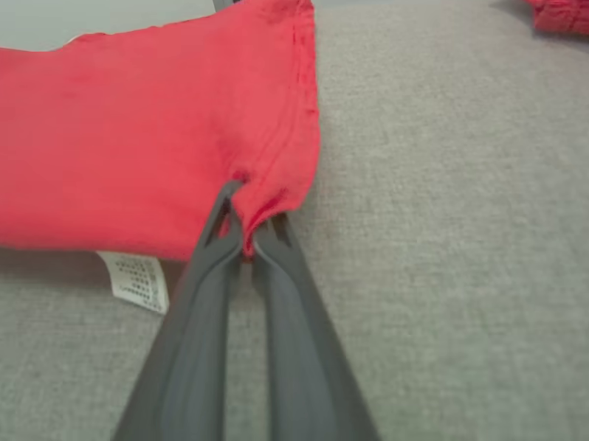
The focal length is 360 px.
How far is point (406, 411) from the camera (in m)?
0.10
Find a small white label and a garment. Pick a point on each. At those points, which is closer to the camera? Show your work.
Small white label: at (138, 281), depth ≈ 13.6 cm
Garment: at (66, 148), depth ≈ 18.7 cm
Depths: 13.6 < 18.7
Closer to the camera: small white label
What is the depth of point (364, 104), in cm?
19.3
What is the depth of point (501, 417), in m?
0.09
